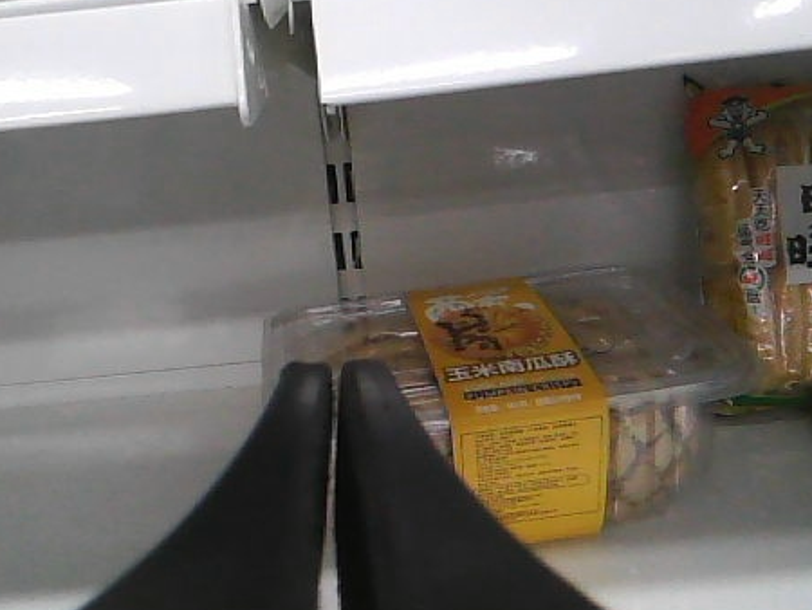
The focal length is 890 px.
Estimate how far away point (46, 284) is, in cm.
61.9
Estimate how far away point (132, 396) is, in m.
0.641
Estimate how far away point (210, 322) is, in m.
0.625
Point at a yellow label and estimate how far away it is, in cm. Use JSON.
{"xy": [524, 396], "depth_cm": 41.0}
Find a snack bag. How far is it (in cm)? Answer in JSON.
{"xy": [800, 240], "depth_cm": 51.6}
